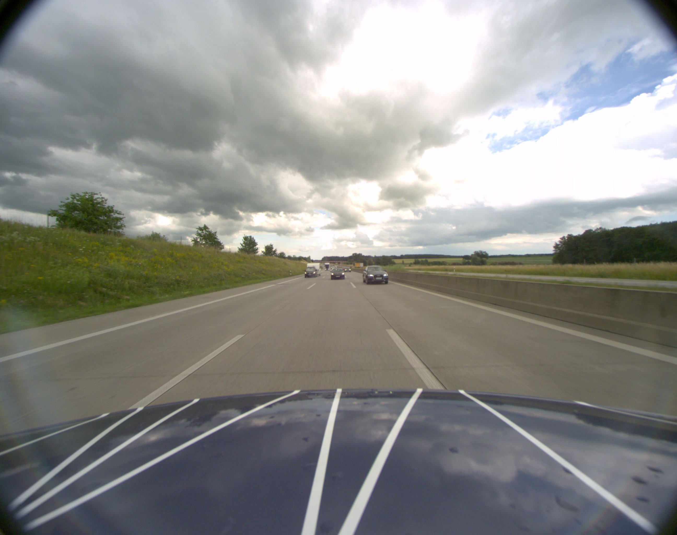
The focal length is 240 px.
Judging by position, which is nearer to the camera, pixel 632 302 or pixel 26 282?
pixel 632 302

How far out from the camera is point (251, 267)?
41194 mm

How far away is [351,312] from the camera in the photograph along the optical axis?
8523 mm

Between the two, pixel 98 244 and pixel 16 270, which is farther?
pixel 98 244

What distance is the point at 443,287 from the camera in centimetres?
1295

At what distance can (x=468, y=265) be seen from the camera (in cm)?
5386

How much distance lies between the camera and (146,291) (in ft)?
52.5

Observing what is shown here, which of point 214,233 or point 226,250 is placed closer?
point 226,250

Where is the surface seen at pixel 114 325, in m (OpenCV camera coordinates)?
(-7.19, 1.76, 7.59)

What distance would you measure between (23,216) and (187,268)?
36.4 ft

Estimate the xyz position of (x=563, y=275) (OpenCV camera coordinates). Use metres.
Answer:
(24.24, 0.58, 25.81)

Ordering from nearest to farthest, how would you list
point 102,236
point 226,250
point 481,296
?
point 481,296, point 102,236, point 226,250

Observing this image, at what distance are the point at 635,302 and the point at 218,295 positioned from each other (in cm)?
1752

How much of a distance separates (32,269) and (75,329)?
9.83 meters

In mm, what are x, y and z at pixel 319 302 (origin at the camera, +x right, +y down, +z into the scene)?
(-952, 1524, 11370)

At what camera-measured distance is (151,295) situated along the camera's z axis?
15.9 m

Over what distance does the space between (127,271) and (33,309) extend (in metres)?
7.25

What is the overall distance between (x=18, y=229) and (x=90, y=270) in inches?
247

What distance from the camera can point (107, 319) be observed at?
8.66m

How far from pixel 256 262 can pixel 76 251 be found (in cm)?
3480

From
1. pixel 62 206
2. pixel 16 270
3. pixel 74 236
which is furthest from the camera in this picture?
pixel 62 206

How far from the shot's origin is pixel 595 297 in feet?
17.5

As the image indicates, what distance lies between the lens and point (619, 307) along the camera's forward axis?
482 cm
